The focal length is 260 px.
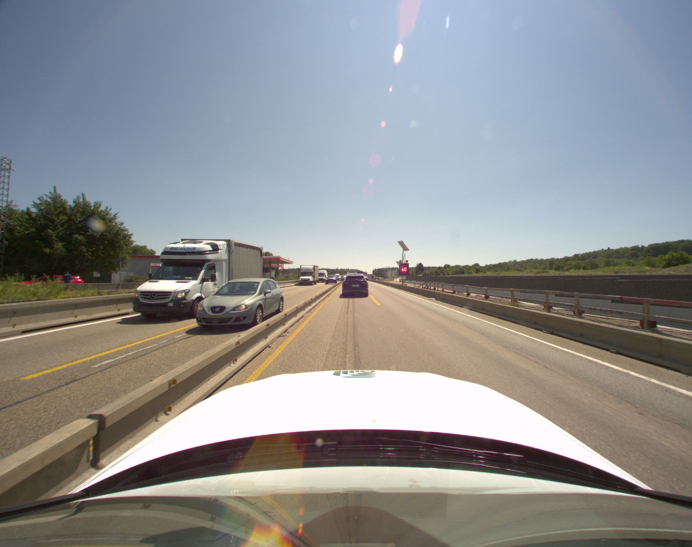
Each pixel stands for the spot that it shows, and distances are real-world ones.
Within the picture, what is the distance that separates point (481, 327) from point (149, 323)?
33.4 feet

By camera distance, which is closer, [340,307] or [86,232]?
[340,307]

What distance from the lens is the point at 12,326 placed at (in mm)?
6798

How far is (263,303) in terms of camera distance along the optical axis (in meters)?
8.25

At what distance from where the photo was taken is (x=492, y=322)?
810cm

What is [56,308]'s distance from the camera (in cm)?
782

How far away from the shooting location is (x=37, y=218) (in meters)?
22.6

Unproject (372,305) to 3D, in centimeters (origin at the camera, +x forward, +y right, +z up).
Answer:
(1258, 103, -159)

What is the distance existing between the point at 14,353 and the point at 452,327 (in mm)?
9680

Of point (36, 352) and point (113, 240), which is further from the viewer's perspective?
point (113, 240)

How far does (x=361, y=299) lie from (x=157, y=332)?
10492 millimetres

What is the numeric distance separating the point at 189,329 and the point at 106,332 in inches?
82.7

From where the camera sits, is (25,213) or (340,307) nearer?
(340,307)

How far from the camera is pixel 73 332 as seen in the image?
705 centimetres

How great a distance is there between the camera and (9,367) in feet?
14.5

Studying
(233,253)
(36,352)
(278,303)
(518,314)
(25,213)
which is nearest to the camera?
(36,352)

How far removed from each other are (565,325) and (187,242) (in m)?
14.2

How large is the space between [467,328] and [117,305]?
12356 millimetres

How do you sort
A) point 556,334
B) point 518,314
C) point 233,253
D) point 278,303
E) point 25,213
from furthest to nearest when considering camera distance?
point 25,213, point 233,253, point 278,303, point 518,314, point 556,334

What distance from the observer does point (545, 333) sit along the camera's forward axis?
22.2 feet

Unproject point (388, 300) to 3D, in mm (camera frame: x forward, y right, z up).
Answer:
(14812, 2146, -1603)

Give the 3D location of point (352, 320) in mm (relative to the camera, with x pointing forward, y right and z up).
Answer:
(8453, 42, -1556)

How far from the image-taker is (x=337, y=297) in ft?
55.1
